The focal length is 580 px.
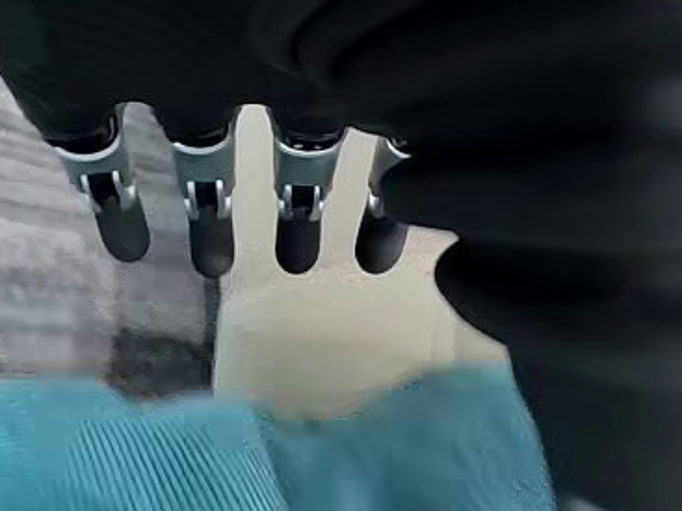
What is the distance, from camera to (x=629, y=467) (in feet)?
0.202

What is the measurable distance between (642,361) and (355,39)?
0.043m

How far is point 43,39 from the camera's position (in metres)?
0.084

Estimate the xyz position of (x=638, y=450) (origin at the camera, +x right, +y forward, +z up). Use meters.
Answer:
(0.030, 0.060, -0.020)

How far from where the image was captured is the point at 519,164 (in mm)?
59

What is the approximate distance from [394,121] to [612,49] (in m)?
0.024

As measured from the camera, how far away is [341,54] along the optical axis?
71 mm

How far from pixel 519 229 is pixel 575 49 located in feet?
0.052

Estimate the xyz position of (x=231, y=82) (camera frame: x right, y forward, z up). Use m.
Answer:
(-0.017, 0.094, 0.026)

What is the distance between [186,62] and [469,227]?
0.048m

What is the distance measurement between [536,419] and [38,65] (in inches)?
3.41

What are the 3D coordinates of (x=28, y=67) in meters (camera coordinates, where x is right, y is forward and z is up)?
(-0.047, 0.091, 0.028)

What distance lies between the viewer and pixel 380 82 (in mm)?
67

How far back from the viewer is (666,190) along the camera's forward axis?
1.98 inches

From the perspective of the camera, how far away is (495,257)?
68mm

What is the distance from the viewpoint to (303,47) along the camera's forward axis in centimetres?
7.2

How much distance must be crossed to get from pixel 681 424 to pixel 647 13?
36mm

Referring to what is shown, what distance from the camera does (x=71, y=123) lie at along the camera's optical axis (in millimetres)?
110
